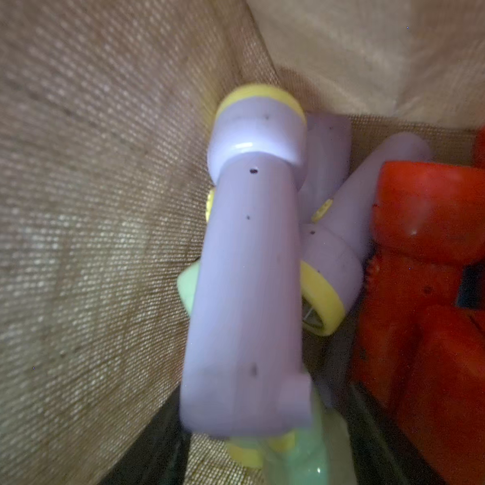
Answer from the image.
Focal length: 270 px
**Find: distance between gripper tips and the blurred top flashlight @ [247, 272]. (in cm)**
Distance is 4.6 cm.

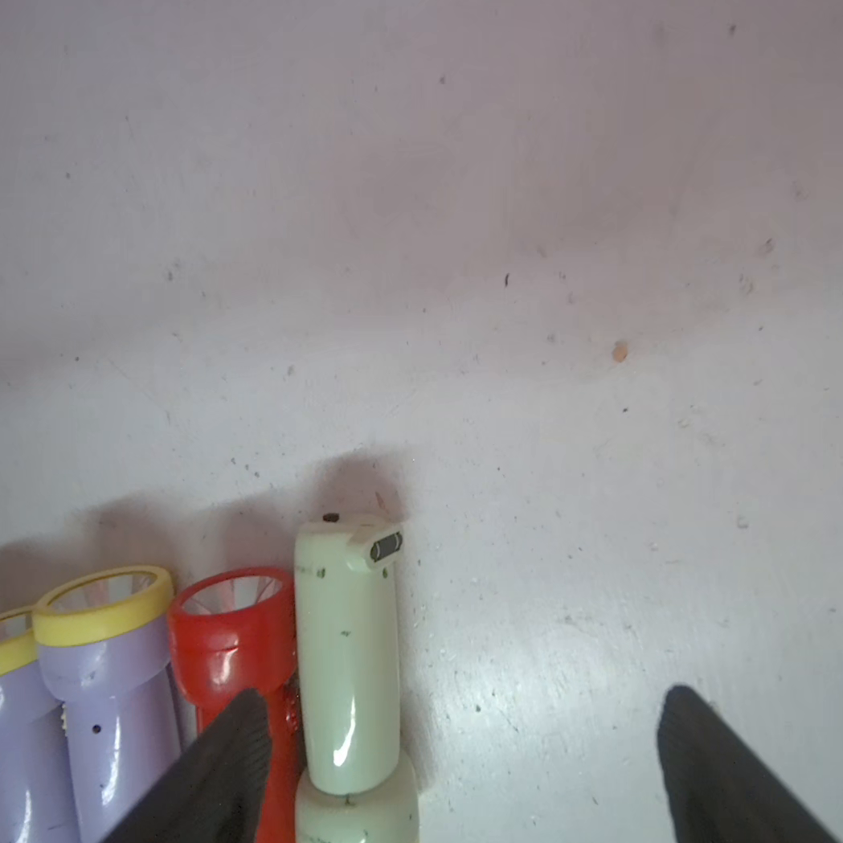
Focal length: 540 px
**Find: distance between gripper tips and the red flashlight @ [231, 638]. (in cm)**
Distance is 12.4 cm.

